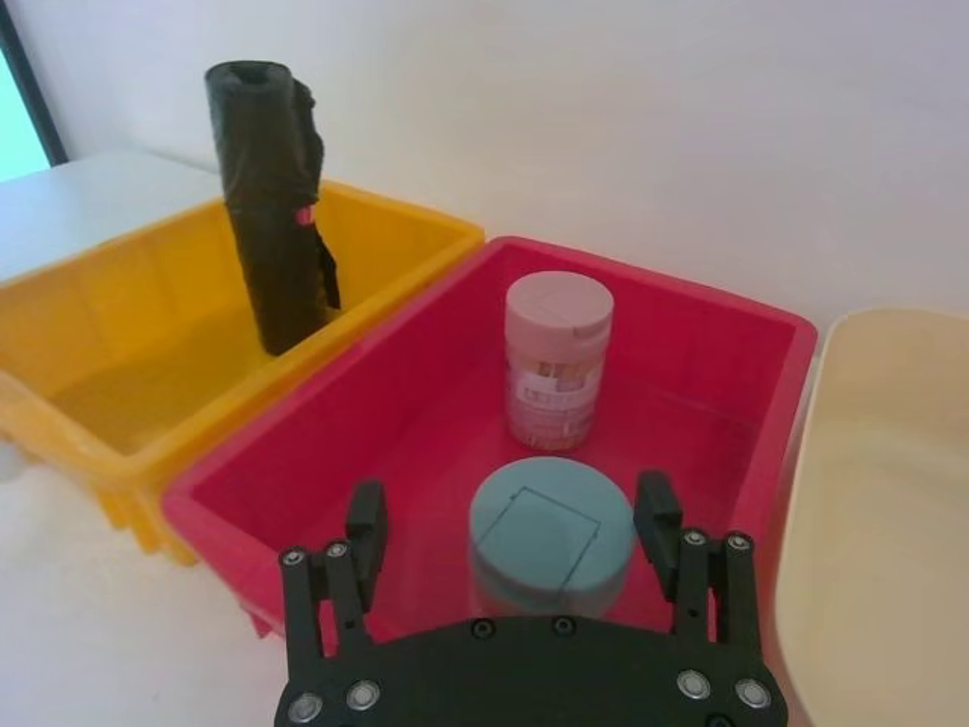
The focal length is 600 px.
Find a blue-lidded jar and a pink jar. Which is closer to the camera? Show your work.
Blue-lidded jar: at (547, 523), depth ≈ 17.5 cm
Pink jar: at (556, 364), depth ≈ 27.1 cm
Comparison: 17.5 < 27.1
Closer to the camera: blue-lidded jar
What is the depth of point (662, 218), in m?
0.39
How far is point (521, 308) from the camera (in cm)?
27.0
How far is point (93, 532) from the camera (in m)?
0.27
